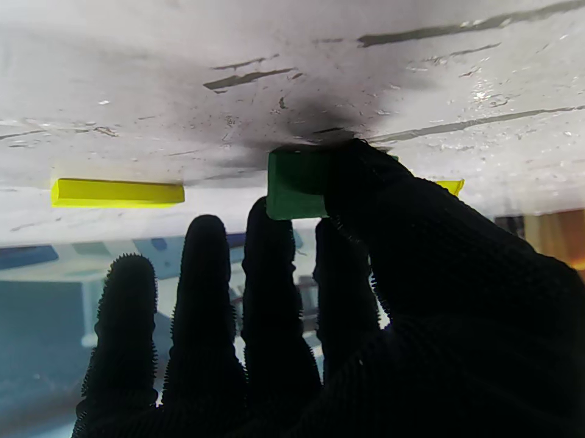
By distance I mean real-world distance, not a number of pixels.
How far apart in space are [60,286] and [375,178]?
0.57 m

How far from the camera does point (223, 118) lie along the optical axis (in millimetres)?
74

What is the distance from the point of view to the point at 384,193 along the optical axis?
6.9cm

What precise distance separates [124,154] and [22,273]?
1.746 feet

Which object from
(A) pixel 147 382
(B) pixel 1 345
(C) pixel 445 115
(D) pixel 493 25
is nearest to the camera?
(D) pixel 493 25

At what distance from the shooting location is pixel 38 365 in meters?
0.45

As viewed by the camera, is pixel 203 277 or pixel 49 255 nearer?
pixel 203 277

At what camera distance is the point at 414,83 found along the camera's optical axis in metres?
0.06

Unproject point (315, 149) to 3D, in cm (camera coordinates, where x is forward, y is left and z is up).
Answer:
(9.0, -0.6, 1.9)

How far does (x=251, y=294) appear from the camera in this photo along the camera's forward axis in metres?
0.11

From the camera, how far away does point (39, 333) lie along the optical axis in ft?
1.52

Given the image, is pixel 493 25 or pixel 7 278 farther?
pixel 7 278

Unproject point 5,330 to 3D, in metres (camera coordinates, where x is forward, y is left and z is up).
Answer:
(0.449, 0.394, -0.153)

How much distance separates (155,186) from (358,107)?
8.1 cm

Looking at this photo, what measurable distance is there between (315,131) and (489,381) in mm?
63

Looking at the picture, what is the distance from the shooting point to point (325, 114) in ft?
0.25

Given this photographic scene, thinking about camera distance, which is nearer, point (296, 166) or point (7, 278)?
point (296, 166)

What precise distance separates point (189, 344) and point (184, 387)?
12mm

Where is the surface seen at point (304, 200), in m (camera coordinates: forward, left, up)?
(0.092, -0.003, 0.005)

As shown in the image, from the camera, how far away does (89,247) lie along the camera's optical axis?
52.8 cm

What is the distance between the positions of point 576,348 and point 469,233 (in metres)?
0.02

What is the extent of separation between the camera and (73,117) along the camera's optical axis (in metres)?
0.07

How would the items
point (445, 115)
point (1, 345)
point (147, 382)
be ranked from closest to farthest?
1. point (445, 115)
2. point (147, 382)
3. point (1, 345)
